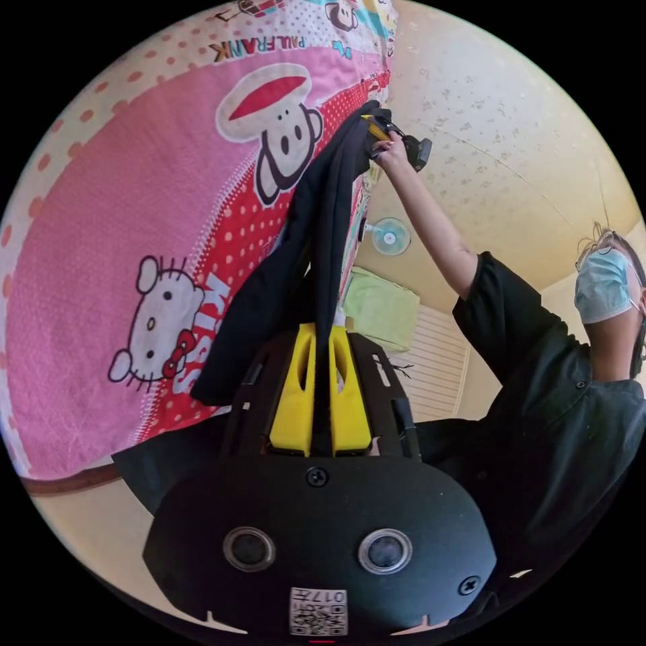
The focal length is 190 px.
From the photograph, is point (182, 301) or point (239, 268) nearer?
point (182, 301)

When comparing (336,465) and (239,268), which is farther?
(239,268)

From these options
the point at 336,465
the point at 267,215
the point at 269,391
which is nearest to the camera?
the point at 336,465

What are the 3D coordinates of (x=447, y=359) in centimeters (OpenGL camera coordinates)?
(170.3, -40.5, -234.1)

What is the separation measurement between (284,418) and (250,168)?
0.17m

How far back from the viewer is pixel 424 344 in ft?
7.86

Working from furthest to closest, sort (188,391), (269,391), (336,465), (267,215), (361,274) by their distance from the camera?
(361,274), (267,215), (188,391), (269,391), (336,465)

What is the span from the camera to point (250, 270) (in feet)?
0.54

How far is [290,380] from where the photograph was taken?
0.272 ft

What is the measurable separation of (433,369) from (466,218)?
1.94 m

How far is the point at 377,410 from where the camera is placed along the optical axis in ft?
0.23

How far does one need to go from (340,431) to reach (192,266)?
116mm

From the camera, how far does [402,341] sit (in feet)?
7.28

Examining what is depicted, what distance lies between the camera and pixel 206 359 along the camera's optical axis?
0.415ft

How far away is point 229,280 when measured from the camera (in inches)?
5.34

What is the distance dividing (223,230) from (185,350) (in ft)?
0.28

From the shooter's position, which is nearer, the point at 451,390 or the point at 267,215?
the point at 267,215

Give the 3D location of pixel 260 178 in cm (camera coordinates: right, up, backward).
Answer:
(-5.7, 13.0, -12.5)

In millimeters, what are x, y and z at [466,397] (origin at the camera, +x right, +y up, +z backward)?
(1894, -907, -2047)

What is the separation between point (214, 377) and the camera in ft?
0.45

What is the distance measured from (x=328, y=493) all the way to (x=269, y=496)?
17 mm

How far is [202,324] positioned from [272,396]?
82 mm

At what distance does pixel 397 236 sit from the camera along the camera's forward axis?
1247mm
